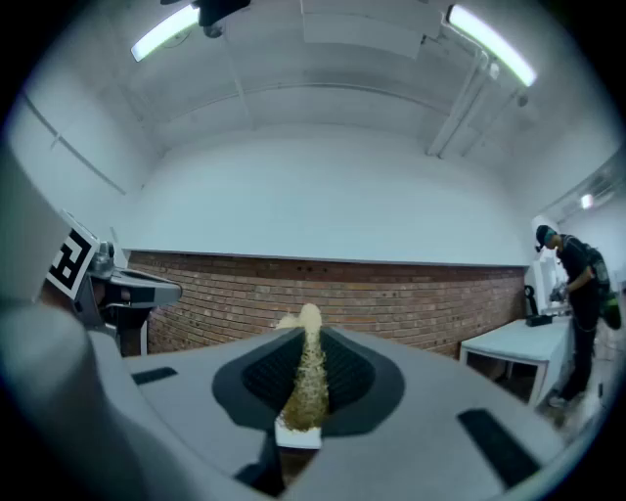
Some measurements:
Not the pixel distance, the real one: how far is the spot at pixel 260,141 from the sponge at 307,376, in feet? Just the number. 6.2
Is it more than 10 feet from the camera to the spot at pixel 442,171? No.
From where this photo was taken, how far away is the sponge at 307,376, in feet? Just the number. 0.3
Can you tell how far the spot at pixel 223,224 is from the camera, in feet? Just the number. 3.4
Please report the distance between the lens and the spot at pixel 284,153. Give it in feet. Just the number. 4.1
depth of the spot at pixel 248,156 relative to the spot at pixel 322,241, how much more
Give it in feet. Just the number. 0.9
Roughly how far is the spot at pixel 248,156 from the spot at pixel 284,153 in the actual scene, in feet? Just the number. 1.2
